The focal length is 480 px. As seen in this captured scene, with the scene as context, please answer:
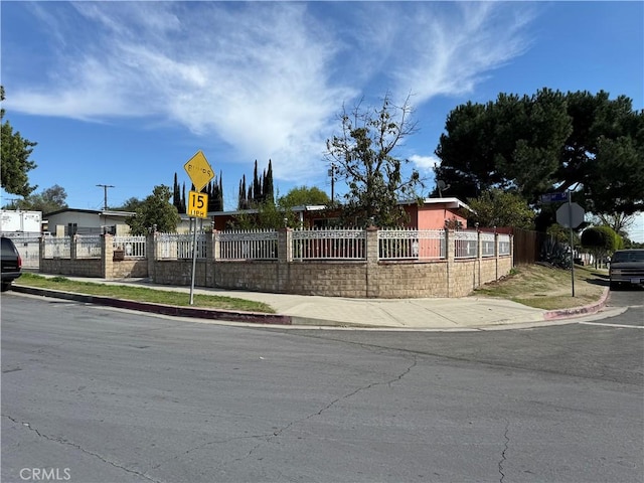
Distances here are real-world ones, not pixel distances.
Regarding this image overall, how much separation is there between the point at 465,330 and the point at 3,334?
9062mm

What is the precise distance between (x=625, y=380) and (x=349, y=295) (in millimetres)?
8836

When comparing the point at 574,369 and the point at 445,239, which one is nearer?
the point at 574,369

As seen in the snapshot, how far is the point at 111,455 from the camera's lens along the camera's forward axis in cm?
383

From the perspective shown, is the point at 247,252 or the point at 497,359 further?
the point at 247,252

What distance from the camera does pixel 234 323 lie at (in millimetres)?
10930

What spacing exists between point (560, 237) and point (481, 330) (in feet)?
109

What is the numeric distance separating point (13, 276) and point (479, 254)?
55.2ft

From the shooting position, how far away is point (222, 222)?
103 ft

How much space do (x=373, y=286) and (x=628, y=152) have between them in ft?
86.1

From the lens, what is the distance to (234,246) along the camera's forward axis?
54.6ft

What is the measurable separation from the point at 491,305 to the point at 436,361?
7.36 m

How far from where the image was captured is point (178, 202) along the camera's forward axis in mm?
65375

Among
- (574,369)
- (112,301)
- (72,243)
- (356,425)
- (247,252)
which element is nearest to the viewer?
(356,425)

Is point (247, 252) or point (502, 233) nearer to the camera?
point (247, 252)

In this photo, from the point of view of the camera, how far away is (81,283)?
17625 millimetres

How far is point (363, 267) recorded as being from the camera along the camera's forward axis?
14.7 m

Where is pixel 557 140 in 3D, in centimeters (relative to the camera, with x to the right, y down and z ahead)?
(1613, -691, 3291)

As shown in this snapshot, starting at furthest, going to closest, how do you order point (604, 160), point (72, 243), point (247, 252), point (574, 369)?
point (604, 160), point (72, 243), point (247, 252), point (574, 369)

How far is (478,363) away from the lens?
7344mm

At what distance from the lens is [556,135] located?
32781 millimetres

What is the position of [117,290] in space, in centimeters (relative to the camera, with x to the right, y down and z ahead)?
(-659, 157, 1549)

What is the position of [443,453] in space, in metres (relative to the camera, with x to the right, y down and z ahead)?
(1.01, 1.76, 4.01)
